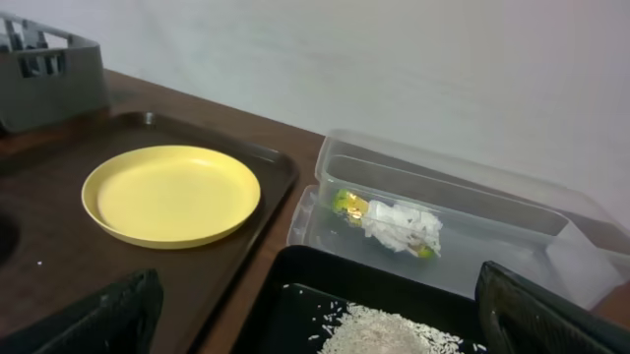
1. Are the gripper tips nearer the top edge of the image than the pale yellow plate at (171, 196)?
No.
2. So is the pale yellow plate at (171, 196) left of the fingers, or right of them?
For the pale yellow plate at (171, 196), it's left.
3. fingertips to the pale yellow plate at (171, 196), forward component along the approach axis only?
25.5 cm in the pointing direction.
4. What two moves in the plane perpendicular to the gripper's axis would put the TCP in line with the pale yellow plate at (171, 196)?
Shift 16.5 cm left and 10.5 cm down.
